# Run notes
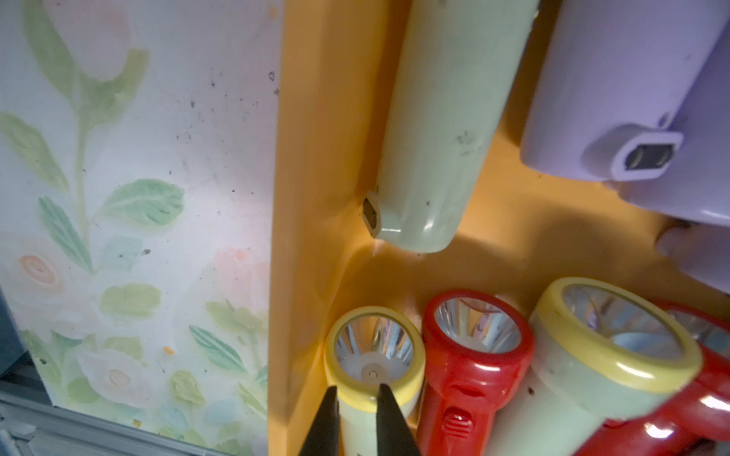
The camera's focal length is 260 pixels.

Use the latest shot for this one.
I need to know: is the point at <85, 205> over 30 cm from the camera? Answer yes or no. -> No
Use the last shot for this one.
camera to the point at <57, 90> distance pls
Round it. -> 12 cm
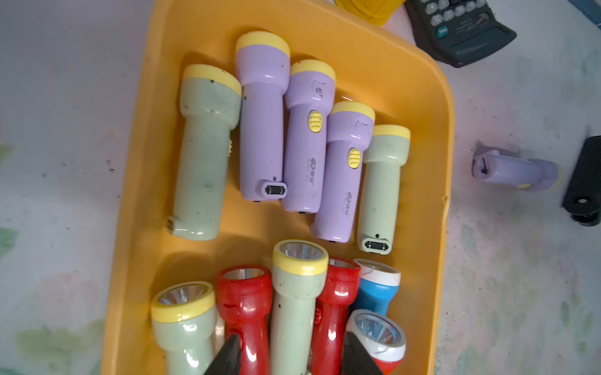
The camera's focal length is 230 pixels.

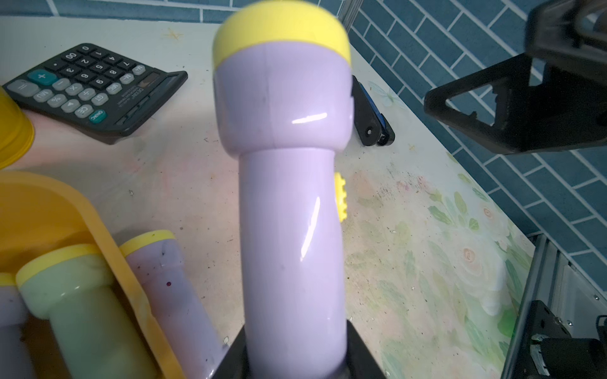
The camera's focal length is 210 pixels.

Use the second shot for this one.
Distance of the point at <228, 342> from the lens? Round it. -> 8 cm
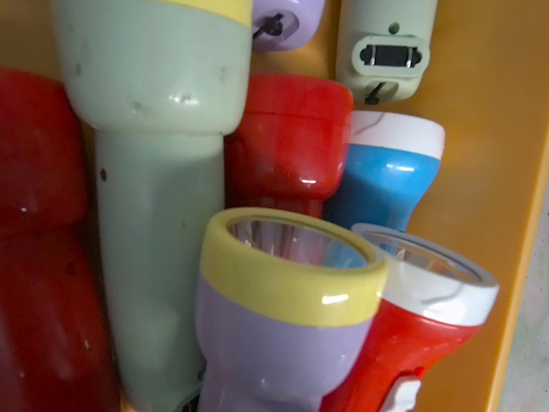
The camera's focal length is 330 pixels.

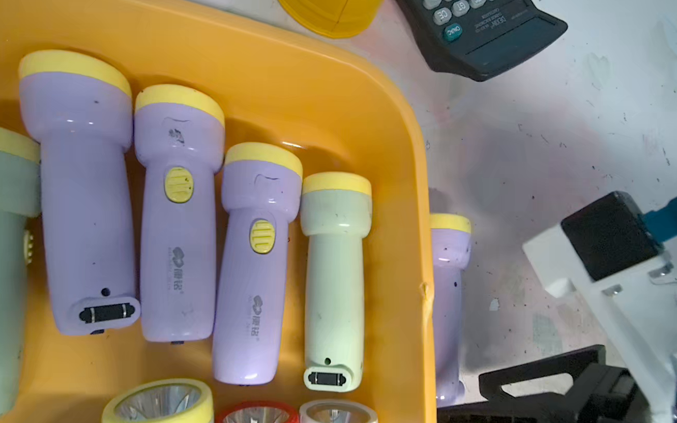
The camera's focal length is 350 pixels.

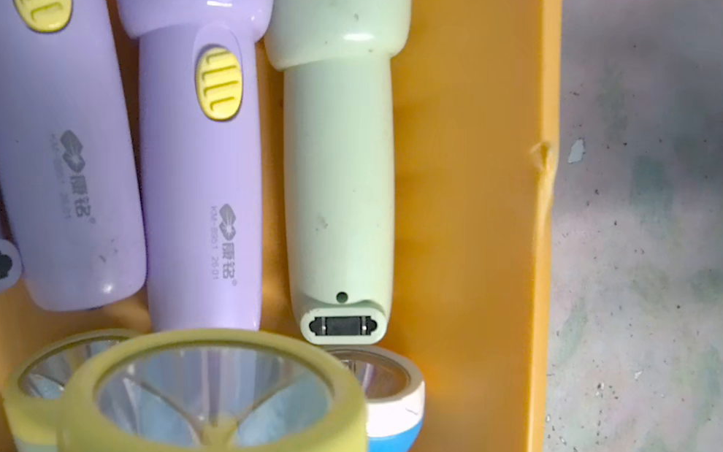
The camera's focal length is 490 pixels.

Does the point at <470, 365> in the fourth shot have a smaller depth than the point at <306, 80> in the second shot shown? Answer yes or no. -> Yes
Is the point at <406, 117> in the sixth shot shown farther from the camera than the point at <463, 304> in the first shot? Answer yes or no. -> Yes
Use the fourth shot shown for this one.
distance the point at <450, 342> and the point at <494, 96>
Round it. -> 9 cm
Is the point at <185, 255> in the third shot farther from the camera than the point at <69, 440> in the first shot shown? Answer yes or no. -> No
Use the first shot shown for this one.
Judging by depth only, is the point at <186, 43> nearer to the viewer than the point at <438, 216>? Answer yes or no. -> No
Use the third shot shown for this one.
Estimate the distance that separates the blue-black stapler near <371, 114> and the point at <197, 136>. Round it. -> 29 cm
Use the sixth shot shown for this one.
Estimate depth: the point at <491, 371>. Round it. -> 18 cm
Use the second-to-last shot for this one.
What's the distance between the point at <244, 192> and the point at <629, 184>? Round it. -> 41 cm
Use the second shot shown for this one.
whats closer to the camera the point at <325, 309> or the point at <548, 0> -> The point at <325, 309>
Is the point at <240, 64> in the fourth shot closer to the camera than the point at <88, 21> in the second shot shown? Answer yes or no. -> Yes
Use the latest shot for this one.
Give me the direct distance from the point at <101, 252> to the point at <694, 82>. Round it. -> 32 cm
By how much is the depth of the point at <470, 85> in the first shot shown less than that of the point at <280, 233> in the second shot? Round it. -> 15 cm
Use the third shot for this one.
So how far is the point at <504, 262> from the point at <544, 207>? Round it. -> 21 cm
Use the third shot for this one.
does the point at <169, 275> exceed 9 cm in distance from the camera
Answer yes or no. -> Yes
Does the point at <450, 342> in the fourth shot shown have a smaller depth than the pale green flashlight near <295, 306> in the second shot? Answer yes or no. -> Yes
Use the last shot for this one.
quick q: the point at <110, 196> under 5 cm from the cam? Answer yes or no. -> No
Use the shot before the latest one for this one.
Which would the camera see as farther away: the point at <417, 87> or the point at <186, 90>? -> The point at <417, 87>
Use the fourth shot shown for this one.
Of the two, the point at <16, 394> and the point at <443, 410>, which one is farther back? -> The point at <443, 410>
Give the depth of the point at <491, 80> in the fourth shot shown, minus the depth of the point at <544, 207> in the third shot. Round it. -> -34 cm
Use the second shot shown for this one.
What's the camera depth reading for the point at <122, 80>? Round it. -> 19 cm
